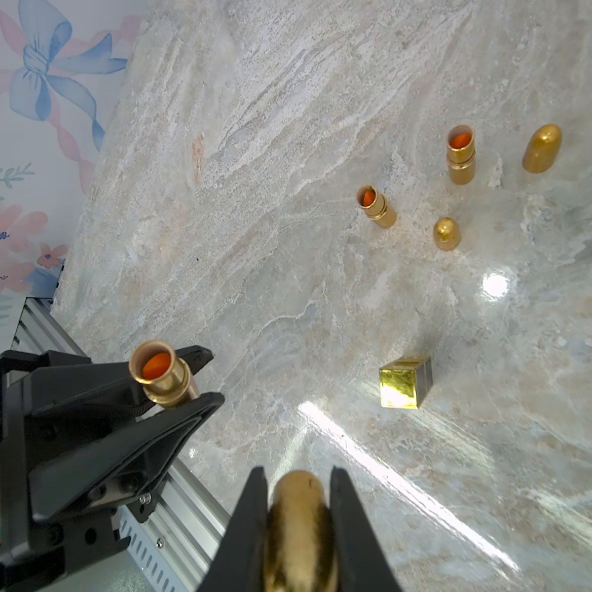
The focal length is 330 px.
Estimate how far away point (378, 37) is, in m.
0.30
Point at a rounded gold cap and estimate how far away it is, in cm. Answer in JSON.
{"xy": [300, 511], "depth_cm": 7.5}
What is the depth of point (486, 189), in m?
0.26
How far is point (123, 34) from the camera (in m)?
0.51
